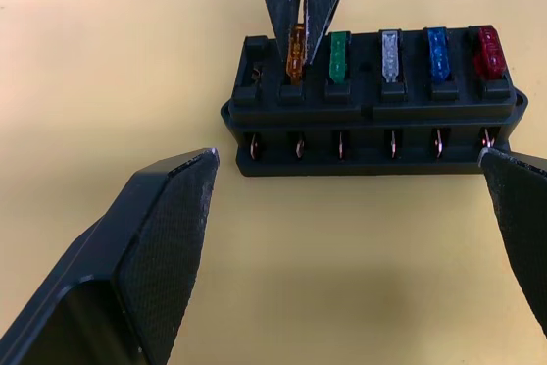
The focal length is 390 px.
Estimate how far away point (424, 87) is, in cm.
12.2
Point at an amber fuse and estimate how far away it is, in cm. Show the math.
Location: (296, 65)
Edges: (292, 83), (299, 24)
Size in the image = √((299 − 292)² + (83 − 24)²) = 59 px
Physical size ≈ 1.9 cm
Depth = focal length × physical size ÷ size in the image = 390 × 1.9 ÷ 59 = 12.6 cm
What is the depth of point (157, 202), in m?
0.067
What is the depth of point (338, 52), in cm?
12.5
